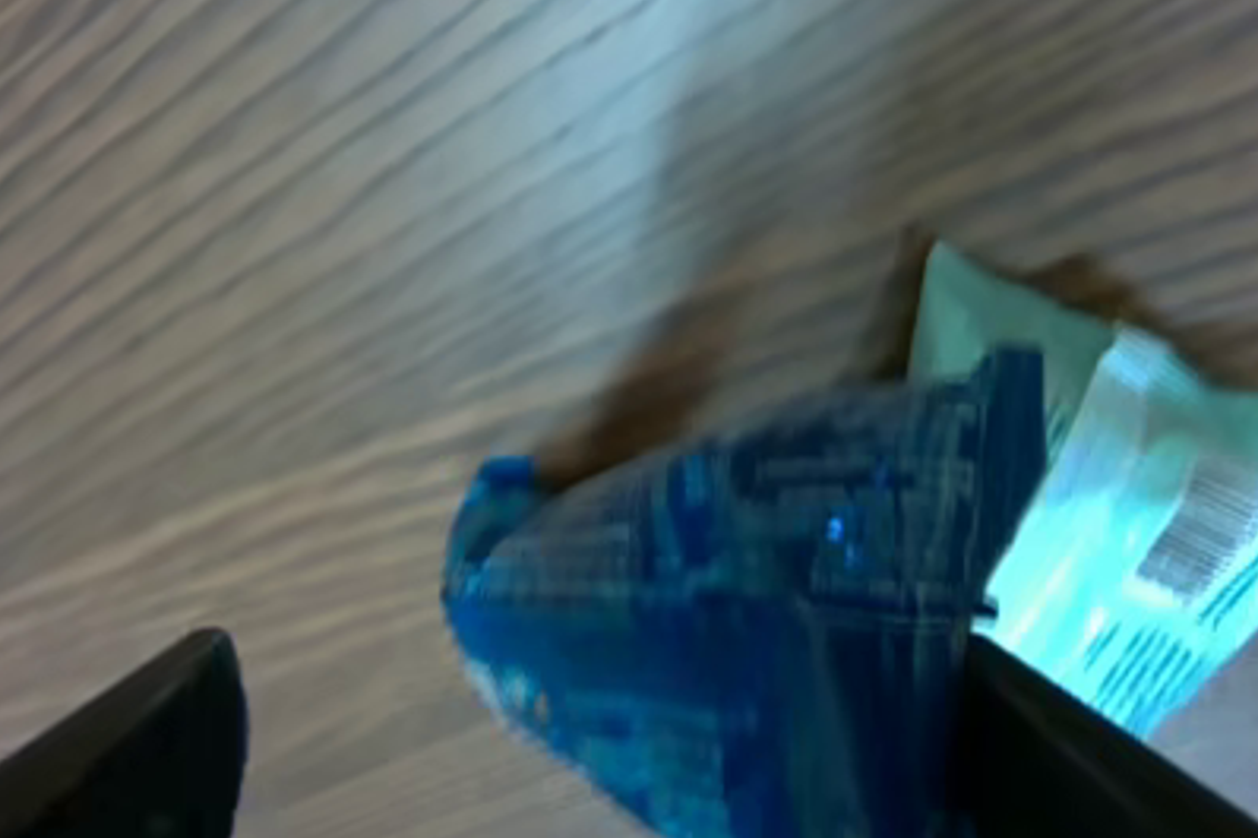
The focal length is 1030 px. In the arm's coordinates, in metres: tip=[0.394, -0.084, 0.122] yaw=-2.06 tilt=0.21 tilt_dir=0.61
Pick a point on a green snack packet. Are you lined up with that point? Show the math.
Green snack packet: at (1212, 485)
Where the gripper would land: (699, 277)
Error right in the image ≈ 0.095 m
Error up in the image ≈ -0.024 m
Image right, in the arm's axes = (cos(yaw), sin(yaw)) = (cos(-2.06), sin(-2.06)) = (-0.470, -0.883)
Image up, in the arm's axes = (-sin(yaw), cos(yaw)) = (0.883, -0.470)
Move = error right · image right + error up · image up = 0.095 · (-0.470, -0.883) + (-0.024) · (0.883, -0.470) = (-0.066, -0.073) m
Target = tip + move = (0.394, -0.084) + (-0.066, -0.073) = (0.328, -0.157) m
Length of the move = √((-0.066)² + (-0.073)²) = 0.098 m
Lined up (within 0.02 m)? 0.098 ≥ 0.02, so no
